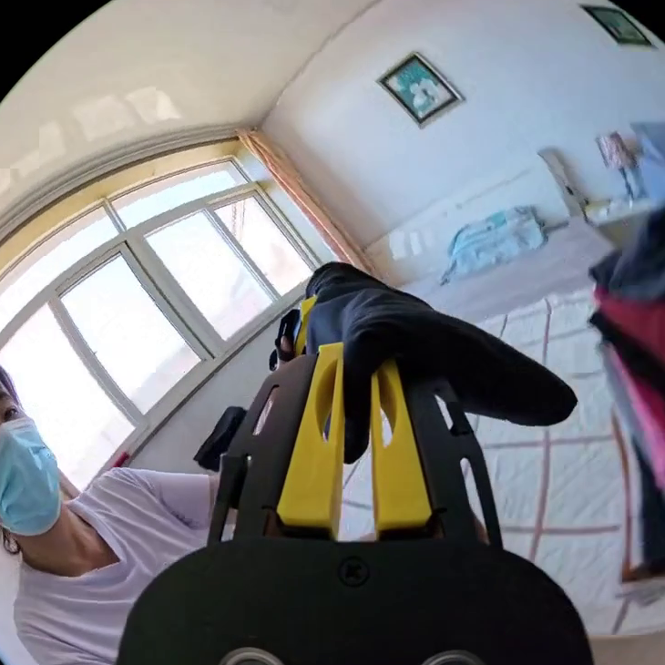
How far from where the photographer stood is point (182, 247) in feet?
6.37

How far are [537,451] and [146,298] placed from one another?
7.427 ft

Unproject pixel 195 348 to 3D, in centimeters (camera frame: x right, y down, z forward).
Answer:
(-99.5, 8.1, 172.6)

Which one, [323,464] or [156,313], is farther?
[156,313]

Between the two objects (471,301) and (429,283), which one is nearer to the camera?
(471,301)

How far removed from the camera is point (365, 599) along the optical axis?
0.03m

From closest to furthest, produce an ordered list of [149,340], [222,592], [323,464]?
[222,592]
[323,464]
[149,340]

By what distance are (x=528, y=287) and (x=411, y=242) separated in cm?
150.9

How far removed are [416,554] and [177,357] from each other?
1.99 metres

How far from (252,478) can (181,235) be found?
246.6 cm

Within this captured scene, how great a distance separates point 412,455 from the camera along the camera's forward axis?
0.218 ft

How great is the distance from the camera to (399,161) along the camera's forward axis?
6.518ft

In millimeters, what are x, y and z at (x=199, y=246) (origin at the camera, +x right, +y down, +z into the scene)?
(-1147, -771, 2034)

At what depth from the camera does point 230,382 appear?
1.65 m

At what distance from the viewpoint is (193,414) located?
144.0cm

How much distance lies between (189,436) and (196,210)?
192.1 centimetres

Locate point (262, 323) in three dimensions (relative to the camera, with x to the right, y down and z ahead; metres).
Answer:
(-0.538, -0.077, 1.962)

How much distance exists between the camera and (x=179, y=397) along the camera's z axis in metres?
1.45

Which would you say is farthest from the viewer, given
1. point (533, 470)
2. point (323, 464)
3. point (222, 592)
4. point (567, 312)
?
point (567, 312)

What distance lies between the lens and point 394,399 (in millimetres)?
88

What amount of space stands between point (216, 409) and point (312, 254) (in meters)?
1.79

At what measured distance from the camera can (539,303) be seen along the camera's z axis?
0.79 meters

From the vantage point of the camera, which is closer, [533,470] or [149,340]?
[533,470]
